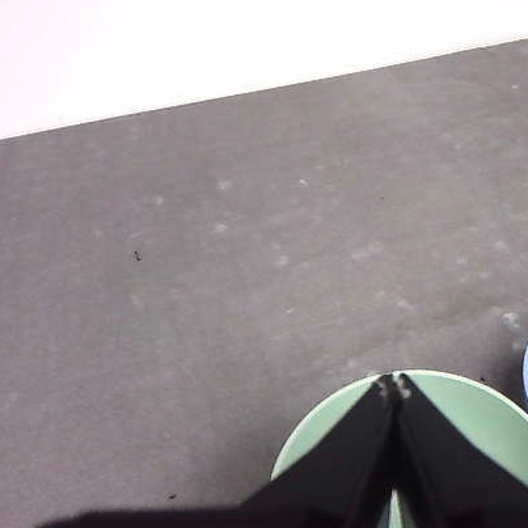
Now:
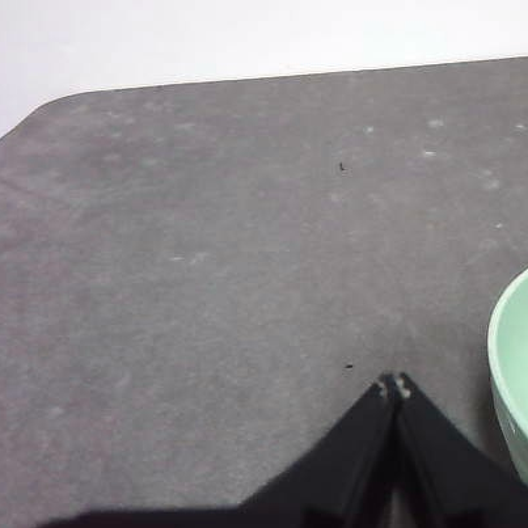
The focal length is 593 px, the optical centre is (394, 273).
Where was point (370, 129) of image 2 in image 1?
[160, 199]
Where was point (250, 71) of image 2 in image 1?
[19, 127]
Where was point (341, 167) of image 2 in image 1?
[136, 256]
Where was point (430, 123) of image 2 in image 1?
[219, 186]
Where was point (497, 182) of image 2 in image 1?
[285, 258]
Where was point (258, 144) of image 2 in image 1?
[46, 236]
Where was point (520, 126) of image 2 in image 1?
[302, 181]
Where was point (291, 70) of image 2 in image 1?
[65, 120]
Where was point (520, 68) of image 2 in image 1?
[299, 99]
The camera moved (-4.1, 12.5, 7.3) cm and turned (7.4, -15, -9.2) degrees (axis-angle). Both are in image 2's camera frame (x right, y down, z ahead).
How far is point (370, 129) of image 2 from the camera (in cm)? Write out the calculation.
Match in image 1: (160, 199)
Lens distortion: small
With the camera's turn undone = (160, 199) rotated by (-7.4, 15, 9.2) degrees = (335, 256)
Disparity in y = 256 − 129 = 127 px
Pixels from centre = 256 − 273 = -17 px
Depth = (focal length × move down − pixels from centre × move ahead) / disparity = (593 × 12.5 − (-17) × 7.3) / 127 = (7412.5 − (-124.1)) / 127 = 7536.6 / 127 = 59.3 cm
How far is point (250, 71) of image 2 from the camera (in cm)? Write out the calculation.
Match in image 1: (19, 127)
Lens distortion: small
With the camera's turn undone = (19, 127) rotated by (-7.4, 15, 9.2) degrees = (233, 179)
Disparity in y = 179 − 71 = 108 px
Pixels from centre = 179 − 273 = -94 px
Depth = (focal length × move down − pixels from centre × move ahead) / disparity = (593 × 12.5 − (-94) × 7.3) / 108 = (7412.5 − (-686.2)) / 108 = 8098.7 / 108 = 75.0 cm
